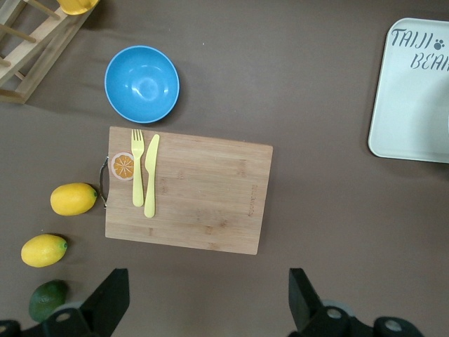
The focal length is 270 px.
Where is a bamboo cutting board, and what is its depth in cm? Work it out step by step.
Pixel: (212, 179)
Opposite edges: (109, 181), (264, 200)
Size in pixels = √((264 − 109)² + (200 − 181)²) = 156 px
Physical size ≈ 32.4 cm
Depth = focal length × physical size / size in pixels = 270 × 32.4 / 156 = 56.1 cm
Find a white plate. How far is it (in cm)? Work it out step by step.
Pixel: (410, 115)
Opposite edges: (408, 158), (420, 18)
Size in pixels = √((420 − 408)² + (158 − 18)²) = 141 px
Physical size ≈ 27.4 cm
Depth = focal length × physical size / size in pixels = 270 × 27.4 / 141 = 52.5 cm
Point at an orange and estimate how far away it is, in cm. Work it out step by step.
Pixel: (122, 161)
Opposite edges: (122, 152), (122, 180)
Size in pixels = 180 − 152 = 28 px
Physical size ≈ 5.6 cm
Depth = focal length × physical size / size in pixels = 270 × 5.6 / 28 = 54.0 cm
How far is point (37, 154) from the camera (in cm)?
56.5
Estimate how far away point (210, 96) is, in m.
0.547
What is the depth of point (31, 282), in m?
0.615
